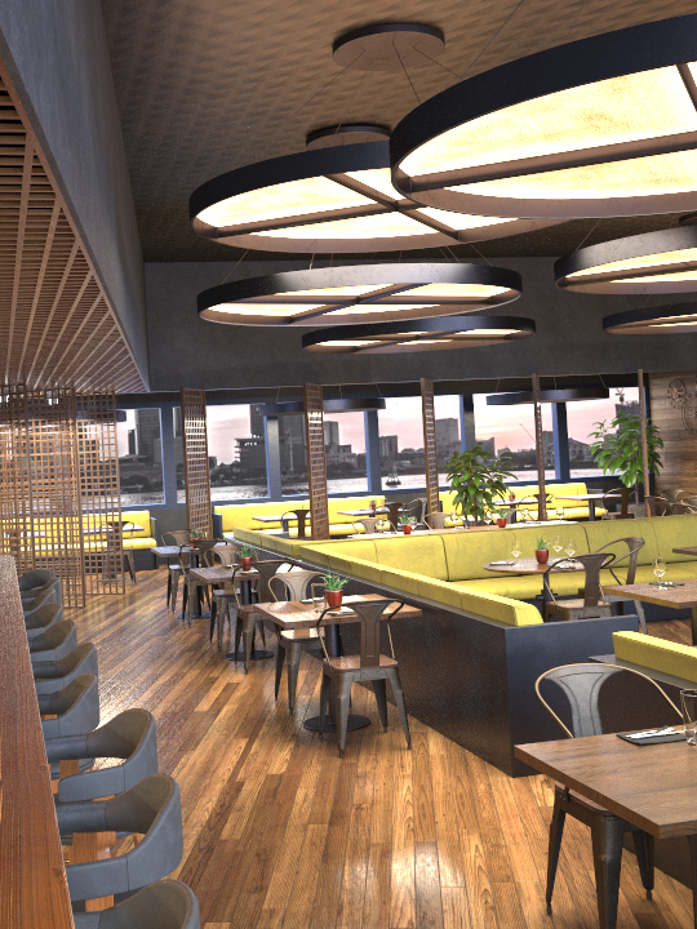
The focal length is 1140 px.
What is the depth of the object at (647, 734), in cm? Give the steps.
Edges: (619, 737), (685, 730)
Physical size ~ 23.0 cm
Apparent size = sqrt((685 - 619)**2 + (737 - 730)**2) = 66 px
Distance = focal length * physical size / apparent size = 1140 * 23.0 / 66 = 397.3 cm
